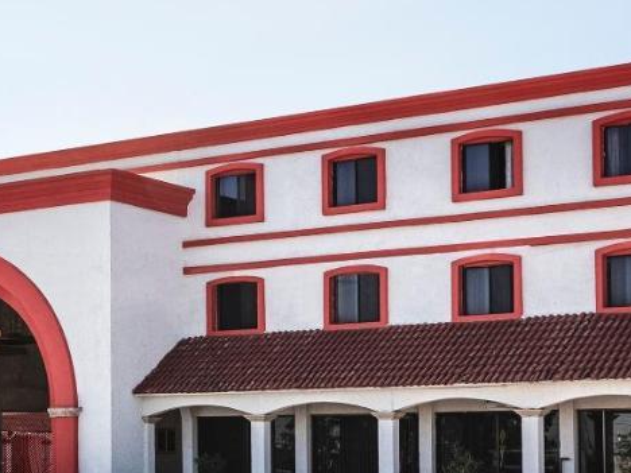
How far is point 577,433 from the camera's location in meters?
33.2

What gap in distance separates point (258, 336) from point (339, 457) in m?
3.68

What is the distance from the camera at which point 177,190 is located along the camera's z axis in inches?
1520

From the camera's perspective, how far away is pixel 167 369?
122 feet

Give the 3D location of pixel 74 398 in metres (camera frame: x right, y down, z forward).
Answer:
(-6.01, 4.04, 36.66)

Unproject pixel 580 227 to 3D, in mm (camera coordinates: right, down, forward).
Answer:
(5990, -206, 33359)

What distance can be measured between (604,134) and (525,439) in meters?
7.18

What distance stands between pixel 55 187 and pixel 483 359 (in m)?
11.7

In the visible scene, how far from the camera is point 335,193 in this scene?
37.1m

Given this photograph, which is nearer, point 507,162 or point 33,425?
point 507,162

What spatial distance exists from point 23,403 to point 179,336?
1141cm

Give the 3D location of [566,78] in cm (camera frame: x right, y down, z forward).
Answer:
(570, -356, 3373)

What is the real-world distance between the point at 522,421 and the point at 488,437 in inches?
74.7

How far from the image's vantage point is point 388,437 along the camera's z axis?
33681 mm

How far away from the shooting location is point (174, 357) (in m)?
37.5

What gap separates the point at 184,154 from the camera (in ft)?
130

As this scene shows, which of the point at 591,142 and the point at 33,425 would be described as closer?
the point at 591,142

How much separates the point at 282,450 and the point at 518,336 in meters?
7.70

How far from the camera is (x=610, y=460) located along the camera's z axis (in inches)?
1292

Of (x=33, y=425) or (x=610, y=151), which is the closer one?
(x=610, y=151)

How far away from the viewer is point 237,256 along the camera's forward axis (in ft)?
125
